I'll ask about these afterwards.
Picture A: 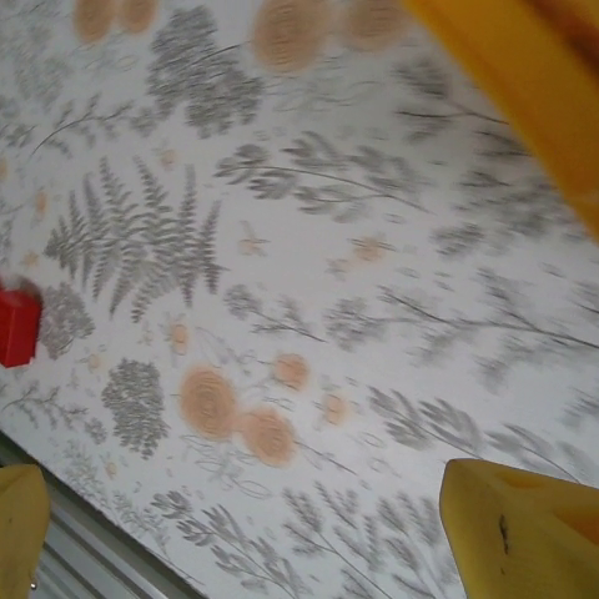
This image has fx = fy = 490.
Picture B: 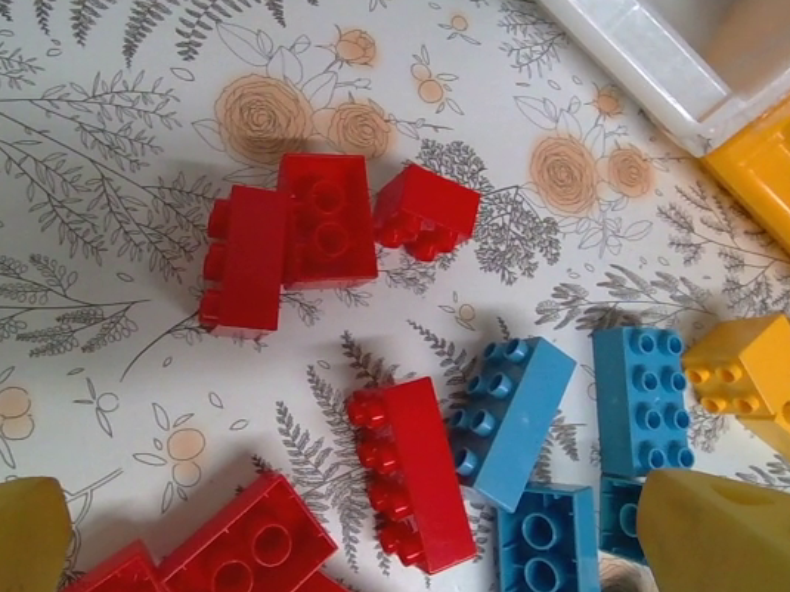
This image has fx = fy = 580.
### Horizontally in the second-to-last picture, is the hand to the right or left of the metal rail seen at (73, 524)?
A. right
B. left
A. right

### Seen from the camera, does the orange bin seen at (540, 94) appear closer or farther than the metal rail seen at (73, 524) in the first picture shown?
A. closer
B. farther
A. closer

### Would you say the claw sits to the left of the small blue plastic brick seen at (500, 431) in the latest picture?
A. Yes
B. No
A. Yes

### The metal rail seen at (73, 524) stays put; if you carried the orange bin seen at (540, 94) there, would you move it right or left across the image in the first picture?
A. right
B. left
B. left

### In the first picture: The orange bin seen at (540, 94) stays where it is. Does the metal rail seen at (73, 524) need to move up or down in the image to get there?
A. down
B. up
B. up

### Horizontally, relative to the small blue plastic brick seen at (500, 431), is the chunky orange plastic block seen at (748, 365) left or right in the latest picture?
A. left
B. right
B. right

